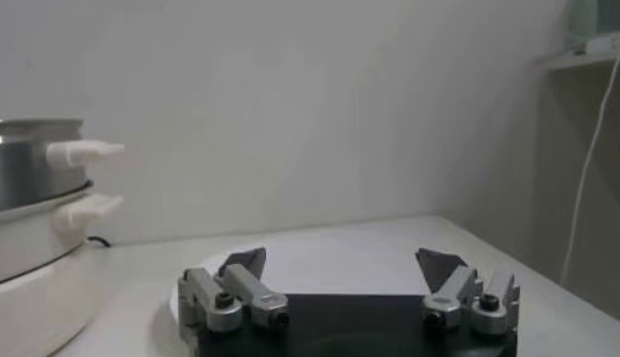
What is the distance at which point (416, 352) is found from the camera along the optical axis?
0.425 feet

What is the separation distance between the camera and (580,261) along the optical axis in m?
0.857

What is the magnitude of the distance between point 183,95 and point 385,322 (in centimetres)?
64.0

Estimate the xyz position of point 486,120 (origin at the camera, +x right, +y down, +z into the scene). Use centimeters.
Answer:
(35.3, -11.6, 78.1)

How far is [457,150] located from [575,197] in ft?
0.973

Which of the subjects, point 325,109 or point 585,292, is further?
point 585,292

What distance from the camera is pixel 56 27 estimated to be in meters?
0.666

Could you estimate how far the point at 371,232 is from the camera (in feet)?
2.315

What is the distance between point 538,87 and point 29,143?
84.3cm

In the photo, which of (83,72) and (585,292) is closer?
(83,72)

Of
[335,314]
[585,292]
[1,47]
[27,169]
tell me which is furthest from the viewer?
[585,292]

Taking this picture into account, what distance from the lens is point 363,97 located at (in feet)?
2.437

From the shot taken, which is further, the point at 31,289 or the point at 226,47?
the point at 226,47

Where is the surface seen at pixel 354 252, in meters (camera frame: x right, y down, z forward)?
(0.068, 0.112, 0.613)

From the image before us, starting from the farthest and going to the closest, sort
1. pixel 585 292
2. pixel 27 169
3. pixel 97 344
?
pixel 585 292 > pixel 97 344 > pixel 27 169

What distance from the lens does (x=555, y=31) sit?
770 mm

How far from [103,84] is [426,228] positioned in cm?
61.3

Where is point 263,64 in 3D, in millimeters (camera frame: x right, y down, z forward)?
(-84, -204, 710)

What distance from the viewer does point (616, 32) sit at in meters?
0.707

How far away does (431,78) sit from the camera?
0.753 meters

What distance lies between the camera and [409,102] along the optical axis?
2.479ft

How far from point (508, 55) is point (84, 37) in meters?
0.777

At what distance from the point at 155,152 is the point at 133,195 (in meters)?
0.086
